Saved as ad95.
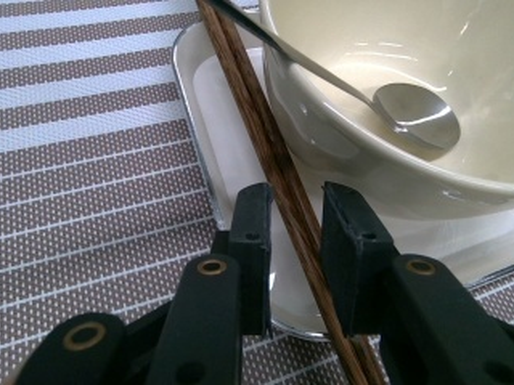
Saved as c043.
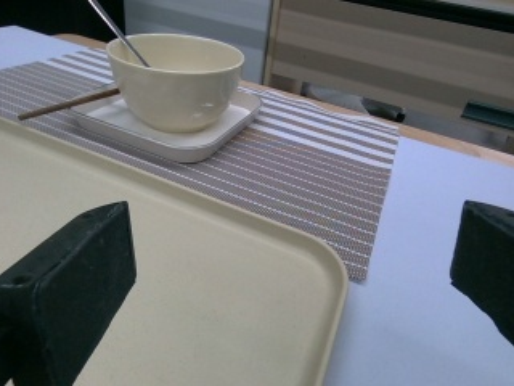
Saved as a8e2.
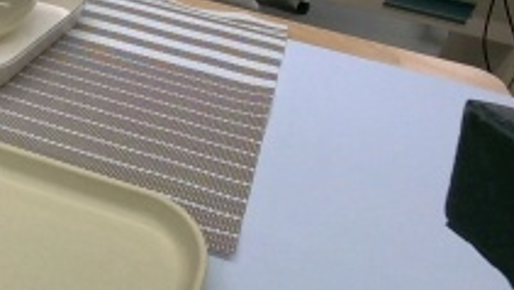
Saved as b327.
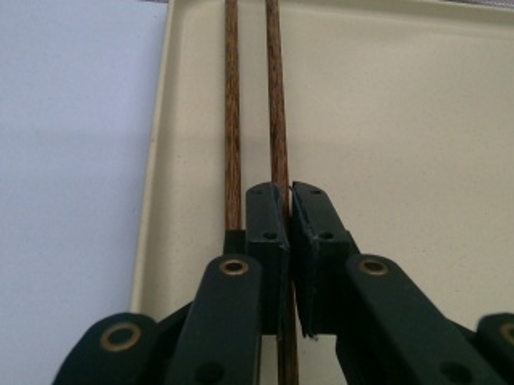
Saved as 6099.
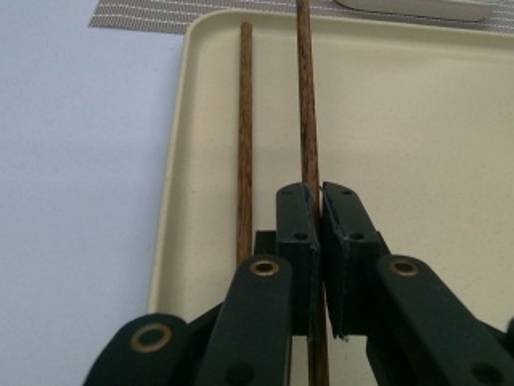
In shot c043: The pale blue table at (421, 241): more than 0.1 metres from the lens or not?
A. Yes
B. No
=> A.
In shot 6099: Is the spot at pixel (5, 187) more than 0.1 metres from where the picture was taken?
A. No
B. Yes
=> B.
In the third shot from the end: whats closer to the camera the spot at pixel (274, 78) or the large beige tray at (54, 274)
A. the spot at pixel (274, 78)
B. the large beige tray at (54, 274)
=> B.
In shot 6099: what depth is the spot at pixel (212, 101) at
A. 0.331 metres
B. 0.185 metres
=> B.
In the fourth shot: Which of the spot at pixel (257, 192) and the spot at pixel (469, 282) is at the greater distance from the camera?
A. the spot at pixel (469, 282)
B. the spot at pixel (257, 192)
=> A.
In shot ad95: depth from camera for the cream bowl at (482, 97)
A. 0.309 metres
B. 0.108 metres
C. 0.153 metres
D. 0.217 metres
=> C.
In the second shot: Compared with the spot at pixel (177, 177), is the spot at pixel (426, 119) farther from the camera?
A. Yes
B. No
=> A.
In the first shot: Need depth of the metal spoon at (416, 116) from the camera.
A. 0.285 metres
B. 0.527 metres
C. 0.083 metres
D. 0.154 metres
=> D.
